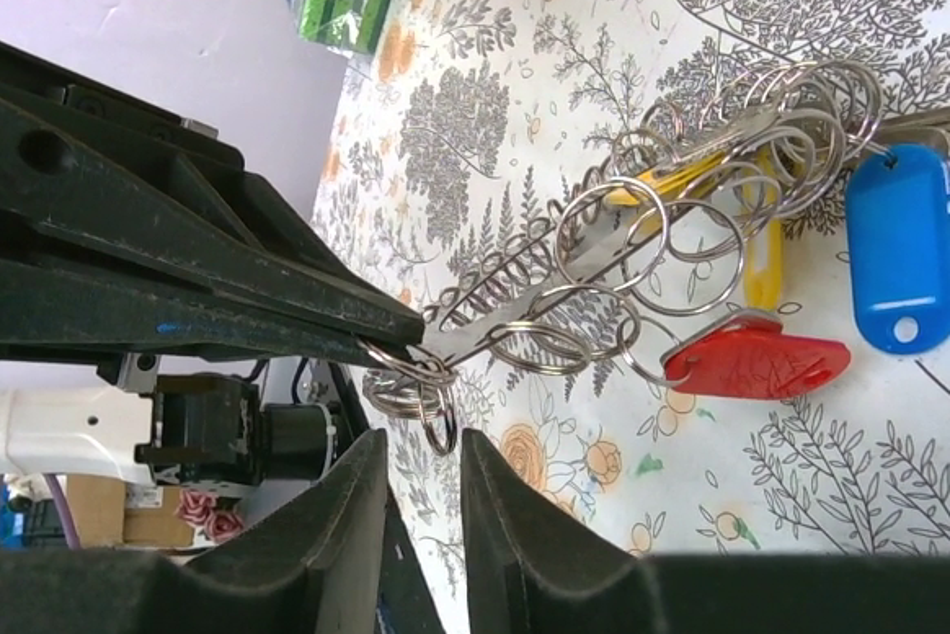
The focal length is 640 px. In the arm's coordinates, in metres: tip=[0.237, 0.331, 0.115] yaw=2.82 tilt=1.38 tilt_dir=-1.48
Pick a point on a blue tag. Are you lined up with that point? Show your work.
Blue tag: at (896, 198)
Spot straight below the gripper: (729, 462)
Offset right in the image ≈ 0.062 m
Offset up in the image ≈ 0.055 m
Image right, in the arm's axes = (cos(yaw), sin(yaw)) = (cos(2.82), sin(2.82)) = (-0.949, 0.316)
Image up, in the arm's axes = (-sin(yaw), cos(yaw)) = (-0.316, -0.949)
Move = offset right × image right + offset up × image up = 0.062 × (-0.949, 0.316) + 0.055 × (-0.316, -0.949) = (-0.076, -0.033) m
Goal = tip + move = (0.237, 0.331) + (-0.076, -0.033) = (0.161, 0.298) m
Distance to move = √((-0.076)² + (-0.033)²) = 0.083 m
Lined up (within 0.02 m)? 0.083 ≥ 0.02, so no
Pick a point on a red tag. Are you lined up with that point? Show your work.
Red tag: at (748, 361)
Spot straight below the gripper: (729, 462)
Offset right in the image ≈ 0.040 m
Offset up in the image ≈ 0.018 m
Image right, in the arm's axes = (cos(yaw), sin(yaw)) = (cos(2.82), sin(2.82)) = (-0.949, 0.316)
Image up, in the arm's axes = (-sin(yaw), cos(yaw)) = (-0.316, -0.949)
Move = offset right × image right + offset up × image up = 0.040 × (-0.949, 0.316) + 0.018 × (-0.316, -0.949) = (-0.044, -0.004) m
Goal = tip + move = (0.237, 0.331) + (-0.044, -0.004) = (0.193, 0.327) m
Distance to move = √((-0.044)² + (-0.004)²) = 0.044 m
Lined up (within 0.02 m)? 0.044 ≥ 0.02, so no
